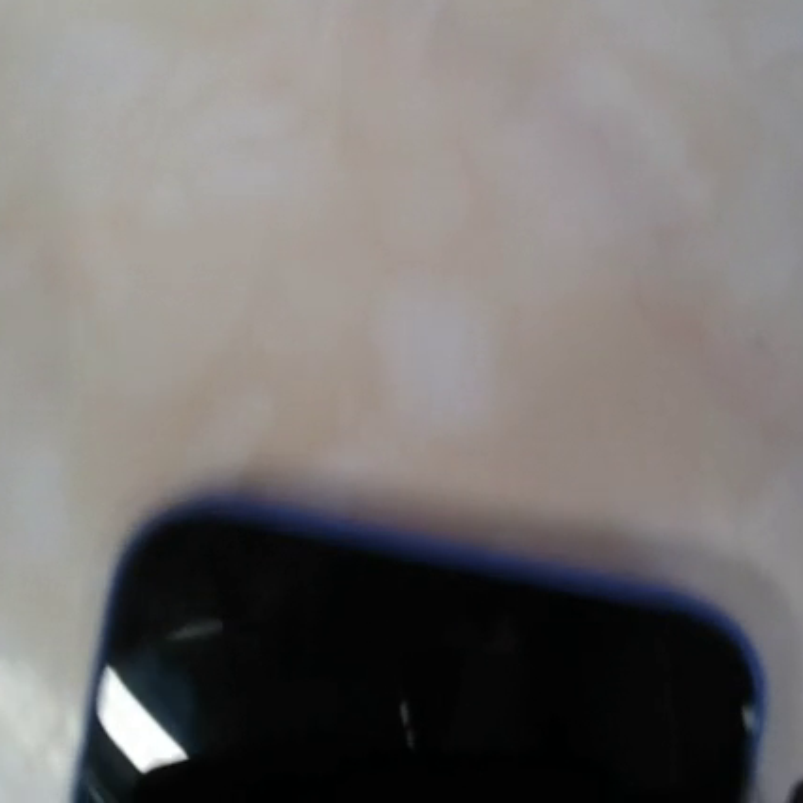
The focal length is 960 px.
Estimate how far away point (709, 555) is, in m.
0.103
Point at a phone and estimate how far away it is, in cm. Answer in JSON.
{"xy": [296, 653], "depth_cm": 9.3}
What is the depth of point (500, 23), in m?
0.112
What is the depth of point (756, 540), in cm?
10.3
